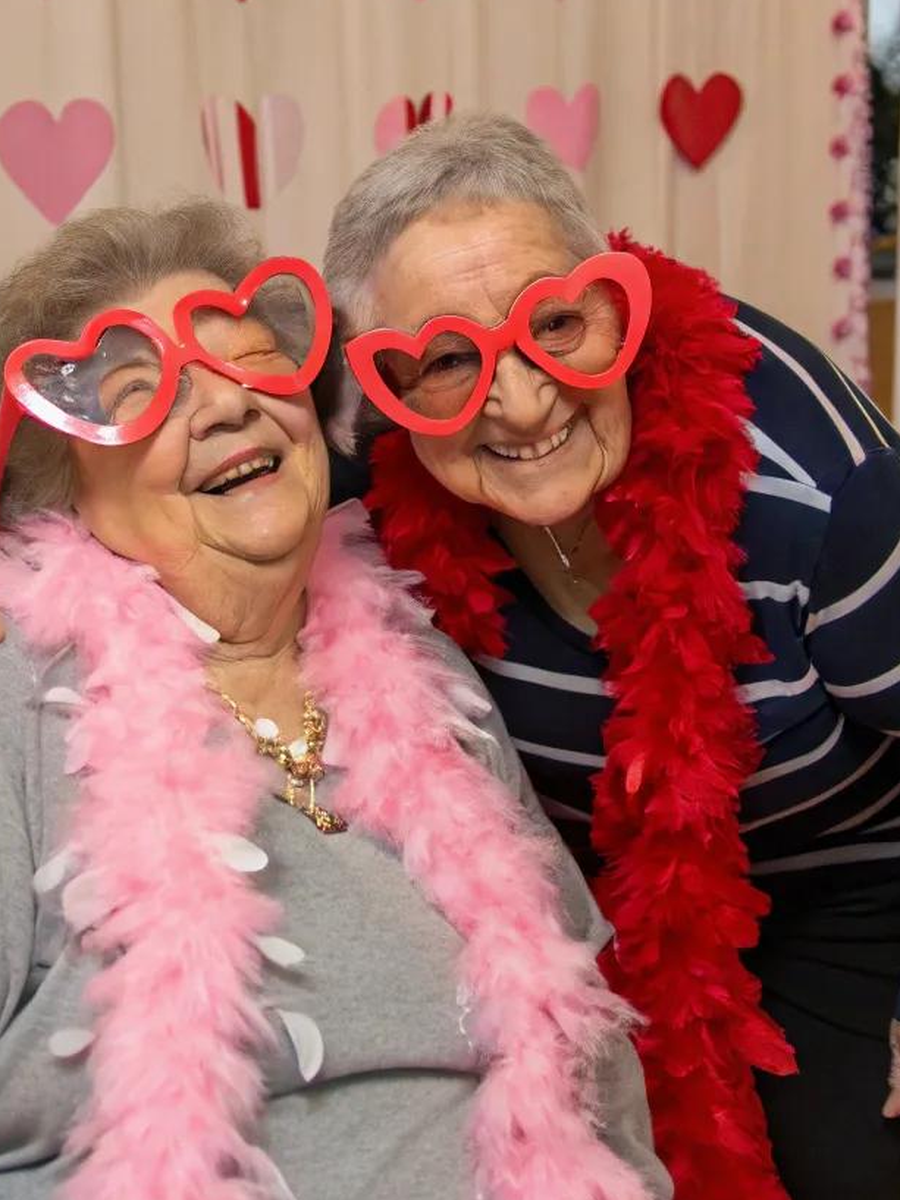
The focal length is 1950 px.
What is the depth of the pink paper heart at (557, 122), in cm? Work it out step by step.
Opposite edges: (582, 85), (582, 171)
Real span ≈ 13.9 cm
Apparent span = 171 - 85 = 86 px
Distance from the camera = focal length × real span / apparent span = 1950 × 13.9 / 86 = 315.2 cm
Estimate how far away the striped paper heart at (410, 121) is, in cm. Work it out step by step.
Opposite edges: (374, 140), (452, 95)
Real span ≈ 13.4 cm
Apparent span = √((452 - 374)² + (140 - 95)²) = 90 px
Distance from the camera = focal length × real span / apparent span = 1950 × 13.4 / 90 = 290.3 cm
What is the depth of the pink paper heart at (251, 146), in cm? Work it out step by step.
Opposite edges: (263, 98), (263, 210)
Real span ≈ 16.1 cm
Apparent span = 210 - 98 = 112 px
Distance from the camera = focal length × real span / apparent span = 1950 × 16.1 / 112 = 280.3 cm
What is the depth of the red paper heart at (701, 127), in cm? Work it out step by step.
Opposite edges: (701, 81), (701, 171)
Real span ≈ 15.3 cm
Apparent span = 171 - 81 = 90 px
Distance from the camera = focal length × real span / apparent span = 1950 × 15.3 / 90 = 331.5 cm
